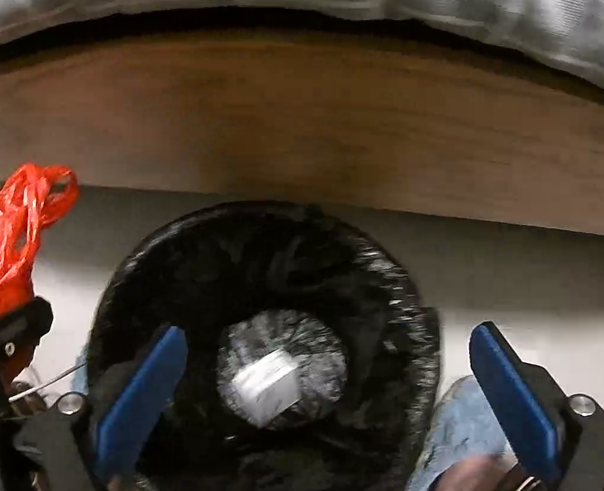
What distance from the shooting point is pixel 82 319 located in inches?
20.70

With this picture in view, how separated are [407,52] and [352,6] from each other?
4.8cm

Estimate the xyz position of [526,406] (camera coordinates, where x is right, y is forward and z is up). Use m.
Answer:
(0.052, 0.069, -0.039)

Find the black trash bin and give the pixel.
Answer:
[263,365]

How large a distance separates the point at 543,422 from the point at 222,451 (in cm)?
35.6

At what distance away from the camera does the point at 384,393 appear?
294mm

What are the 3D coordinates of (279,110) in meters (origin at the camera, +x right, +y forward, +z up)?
(-0.013, 0.186, 0.071)

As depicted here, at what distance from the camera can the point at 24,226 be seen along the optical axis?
14.4 centimetres

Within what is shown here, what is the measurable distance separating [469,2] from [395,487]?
0.29m

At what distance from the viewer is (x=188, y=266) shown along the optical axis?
326mm

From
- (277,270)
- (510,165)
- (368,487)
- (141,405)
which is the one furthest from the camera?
(277,270)

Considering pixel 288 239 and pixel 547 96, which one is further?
pixel 288 239

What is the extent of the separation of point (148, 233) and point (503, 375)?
1.843ft

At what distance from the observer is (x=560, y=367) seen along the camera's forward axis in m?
0.46

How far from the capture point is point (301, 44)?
0.14m

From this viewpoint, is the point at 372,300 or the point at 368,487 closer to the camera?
the point at 368,487

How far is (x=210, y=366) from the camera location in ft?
1.30

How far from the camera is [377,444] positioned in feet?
0.88
